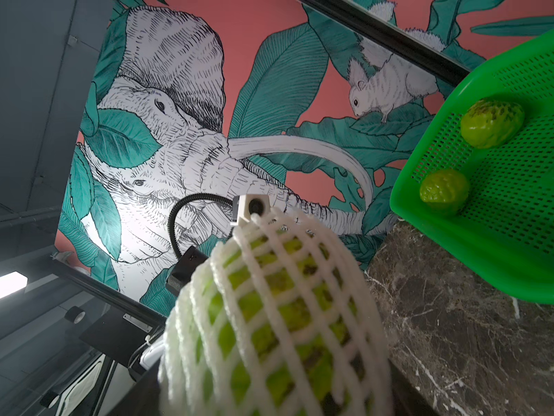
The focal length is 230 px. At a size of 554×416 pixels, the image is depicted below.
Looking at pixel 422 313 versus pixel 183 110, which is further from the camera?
pixel 183 110

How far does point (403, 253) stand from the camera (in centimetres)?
53.0

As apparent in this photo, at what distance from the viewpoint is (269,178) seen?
68.3cm

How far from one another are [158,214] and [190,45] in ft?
1.478

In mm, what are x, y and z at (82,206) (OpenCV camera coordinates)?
(-610, -3, 715)

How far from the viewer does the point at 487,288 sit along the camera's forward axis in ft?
1.049

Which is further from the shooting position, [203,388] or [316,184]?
[316,184]

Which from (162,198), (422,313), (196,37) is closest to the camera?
(422,313)

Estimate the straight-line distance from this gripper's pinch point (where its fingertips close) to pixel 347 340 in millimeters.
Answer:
41

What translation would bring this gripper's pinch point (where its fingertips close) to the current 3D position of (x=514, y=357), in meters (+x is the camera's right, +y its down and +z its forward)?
(0.264, 0.101, 0.164)

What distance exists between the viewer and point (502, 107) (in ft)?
1.204

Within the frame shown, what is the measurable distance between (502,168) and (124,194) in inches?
34.88

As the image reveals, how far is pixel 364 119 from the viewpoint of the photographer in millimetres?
638

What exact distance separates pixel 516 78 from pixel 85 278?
114.3cm

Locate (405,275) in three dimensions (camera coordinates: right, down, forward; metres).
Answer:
(0.269, 0.132, 0.490)

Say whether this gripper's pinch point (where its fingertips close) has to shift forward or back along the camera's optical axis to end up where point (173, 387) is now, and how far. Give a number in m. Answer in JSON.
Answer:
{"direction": "back", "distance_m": 0.032}

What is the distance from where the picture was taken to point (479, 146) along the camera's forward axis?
15.80 inches

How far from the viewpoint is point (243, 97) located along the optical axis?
64.2 centimetres

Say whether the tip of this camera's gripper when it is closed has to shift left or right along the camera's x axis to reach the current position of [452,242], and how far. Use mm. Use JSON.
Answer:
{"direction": "right", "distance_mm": 211}

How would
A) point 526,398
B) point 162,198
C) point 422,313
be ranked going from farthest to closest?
1. point 162,198
2. point 422,313
3. point 526,398

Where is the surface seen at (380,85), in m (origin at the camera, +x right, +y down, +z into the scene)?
(0.271, -0.297, 0.623)

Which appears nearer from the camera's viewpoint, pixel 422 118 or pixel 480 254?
pixel 480 254

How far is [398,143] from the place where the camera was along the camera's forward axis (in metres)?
0.644

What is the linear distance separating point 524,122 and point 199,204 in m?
0.719

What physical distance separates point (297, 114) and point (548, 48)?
0.447 meters

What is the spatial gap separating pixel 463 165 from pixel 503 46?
0.247 metres

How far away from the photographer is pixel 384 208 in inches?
26.57
